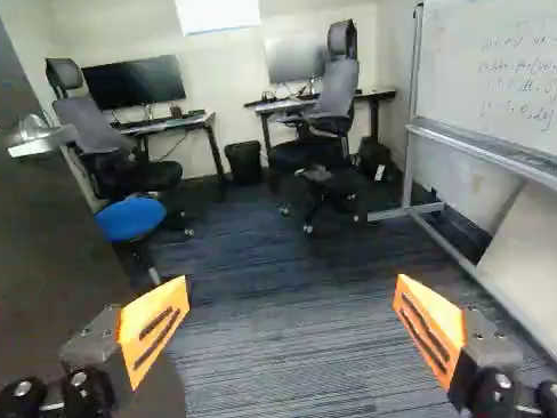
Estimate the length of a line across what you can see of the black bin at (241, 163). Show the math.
Real size: about 31.7 cm
Edges: (229, 164), (260, 162)
Size in pixels = sqrt((260 - 229)^2 + (164 - 162)^2) = 31 px
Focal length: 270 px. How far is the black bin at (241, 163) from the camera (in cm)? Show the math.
Depth = focal length * real size / size in pixels = 270 * 31.7 / 31 = 276.1 cm
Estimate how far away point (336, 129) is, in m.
1.853
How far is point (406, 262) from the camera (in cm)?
151.5
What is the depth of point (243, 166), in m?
2.791
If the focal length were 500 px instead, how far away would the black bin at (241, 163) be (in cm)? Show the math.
Depth = focal length * real size / size in pixels = 500 * 31.7 / 31 = 511.3 cm
